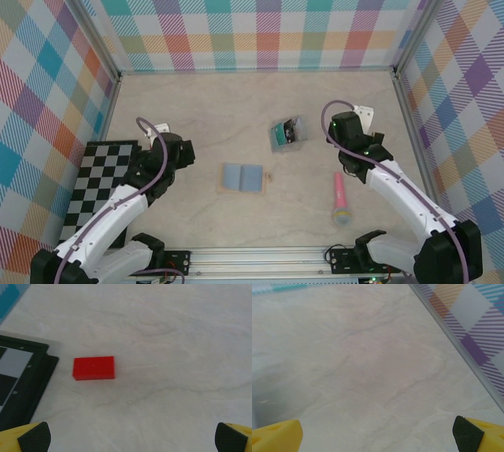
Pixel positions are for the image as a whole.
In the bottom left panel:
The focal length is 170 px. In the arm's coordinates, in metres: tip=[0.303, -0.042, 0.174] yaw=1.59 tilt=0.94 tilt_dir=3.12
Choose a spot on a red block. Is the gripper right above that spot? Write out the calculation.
Red block: at (93, 368)
Where the gripper would land: (126, 446)
Error right in the image ≈ -0.051 m
Error up in the image ≈ 0.109 m
Image right, in the arm's axes = (cos(yaw), sin(yaw)) = (cos(1.59), sin(1.59)) = (-0.019, 1.000)
Image up, in the arm's axes = (-sin(yaw), cos(yaw)) = (-1.000, -0.019)
Move = error right × image right + error up × image up = -0.051 × (-0.019, 1.000) + 0.109 × (-1.000, -0.019) = (-0.108, -0.053) m
New position = tip + move = (0.303, -0.042) + (-0.108, -0.053) = (0.195, -0.095) m
Length of the move = √((-0.108)² + (-0.053)²) = 0.120 m
Lined up (within 0.02 m)? 0.120 ≥ 0.02, so no
